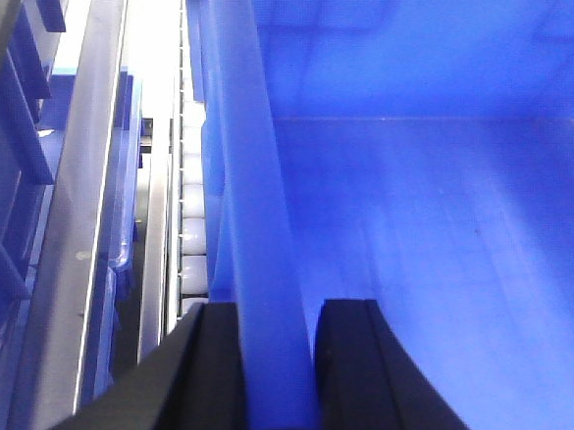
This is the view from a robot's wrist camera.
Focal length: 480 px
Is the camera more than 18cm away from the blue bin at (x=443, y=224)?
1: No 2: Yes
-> 2
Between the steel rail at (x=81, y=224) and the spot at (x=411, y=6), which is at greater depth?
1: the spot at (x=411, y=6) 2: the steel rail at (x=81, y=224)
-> 2
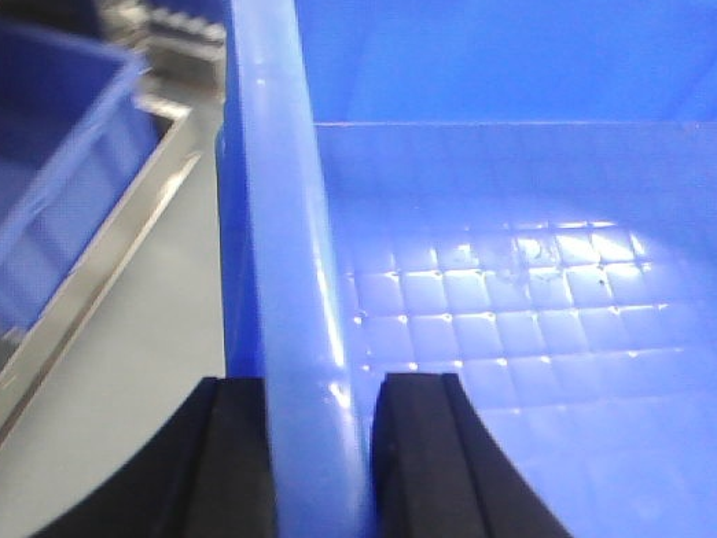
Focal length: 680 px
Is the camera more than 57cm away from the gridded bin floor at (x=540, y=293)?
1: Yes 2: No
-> 2
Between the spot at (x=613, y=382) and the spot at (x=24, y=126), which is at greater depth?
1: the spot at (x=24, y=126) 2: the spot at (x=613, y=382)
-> 1
